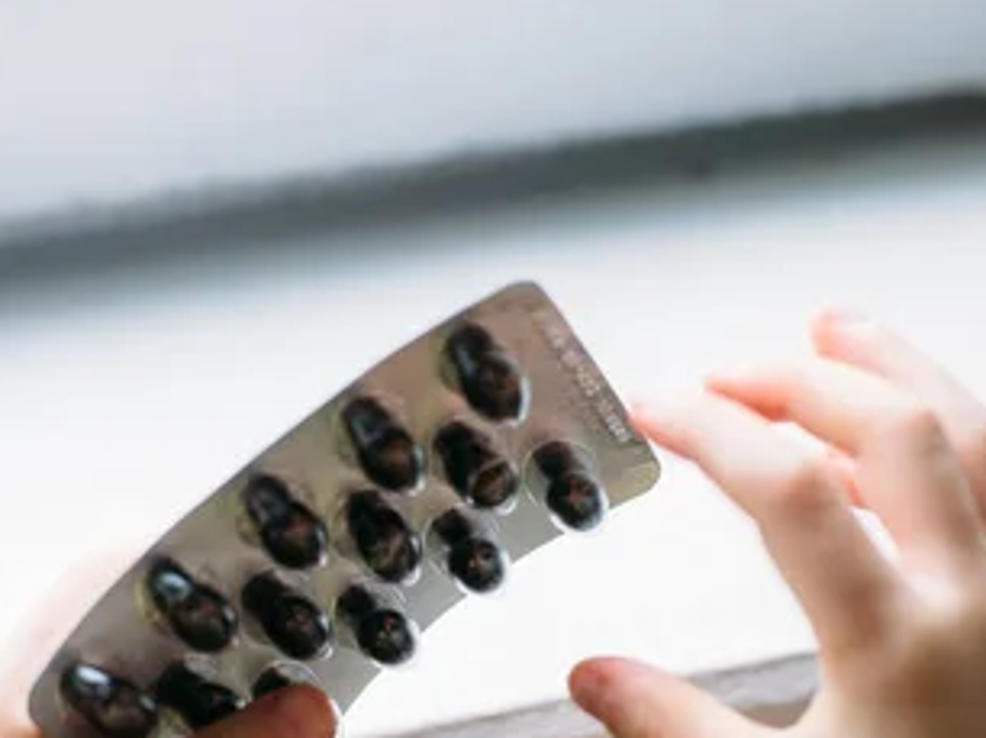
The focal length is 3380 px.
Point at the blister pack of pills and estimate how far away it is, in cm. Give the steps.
Location: (352, 536)
Endpoints: (49, 736), (597, 369)
Span in the image = sqrt((597 - 49)^2 + (736 - 369)^2) = 660 px
Physical span: about 9.3 cm
Depth = focal length * physical span / span in the image = 3380 * 9.3 / 660 = 47.6 cm
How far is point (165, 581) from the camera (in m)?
0.47
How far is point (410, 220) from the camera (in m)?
0.68
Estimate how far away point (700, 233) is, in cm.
67.5
